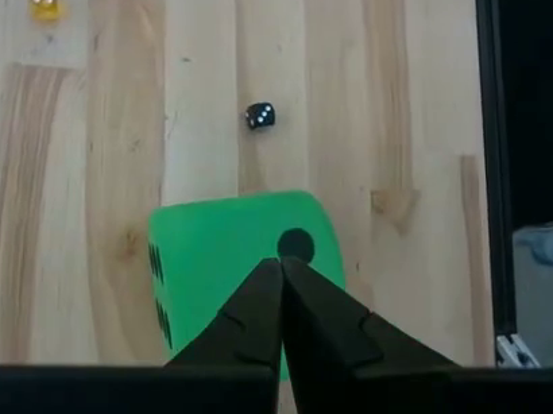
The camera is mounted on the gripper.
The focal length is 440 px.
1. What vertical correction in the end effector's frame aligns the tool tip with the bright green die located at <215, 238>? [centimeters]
2.1 down
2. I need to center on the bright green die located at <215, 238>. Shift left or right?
left
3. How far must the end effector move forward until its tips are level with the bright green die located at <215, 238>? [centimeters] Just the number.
6.4
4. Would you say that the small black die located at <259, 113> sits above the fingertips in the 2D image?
yep
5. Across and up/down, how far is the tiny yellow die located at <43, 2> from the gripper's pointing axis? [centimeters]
11.9 to the left and 7.5 up
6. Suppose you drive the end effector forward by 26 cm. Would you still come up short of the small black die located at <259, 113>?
nope
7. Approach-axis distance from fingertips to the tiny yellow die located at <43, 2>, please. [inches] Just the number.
6.4
